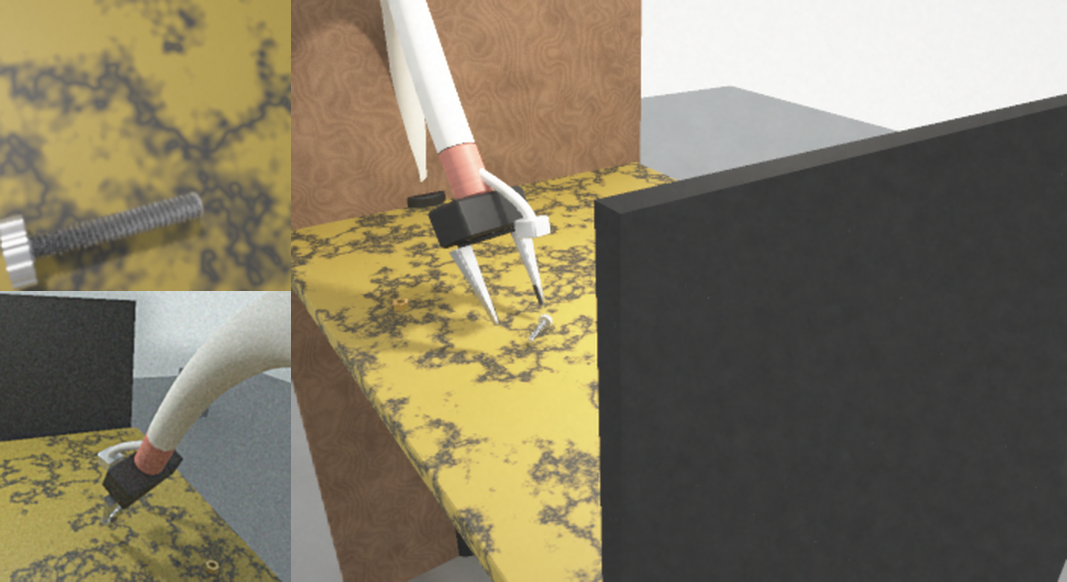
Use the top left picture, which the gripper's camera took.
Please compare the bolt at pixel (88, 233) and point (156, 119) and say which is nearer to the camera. The bolt at pixel (88, 233).
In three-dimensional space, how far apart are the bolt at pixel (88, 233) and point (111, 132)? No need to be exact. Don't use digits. Four centimetres.
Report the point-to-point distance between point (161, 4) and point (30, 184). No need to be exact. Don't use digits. Eight centimetres.
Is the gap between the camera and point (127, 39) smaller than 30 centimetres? Yes.
